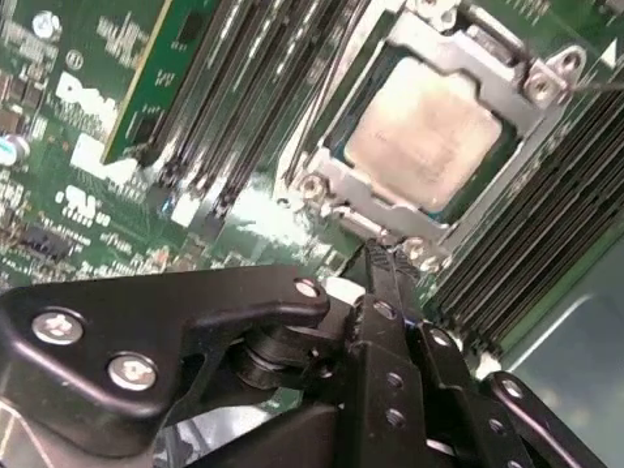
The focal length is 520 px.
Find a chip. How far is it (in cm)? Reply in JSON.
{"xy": [424, 134], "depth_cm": 17.4}
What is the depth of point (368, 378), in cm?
8.9
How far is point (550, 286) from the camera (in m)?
0.21
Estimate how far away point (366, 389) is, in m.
0.09
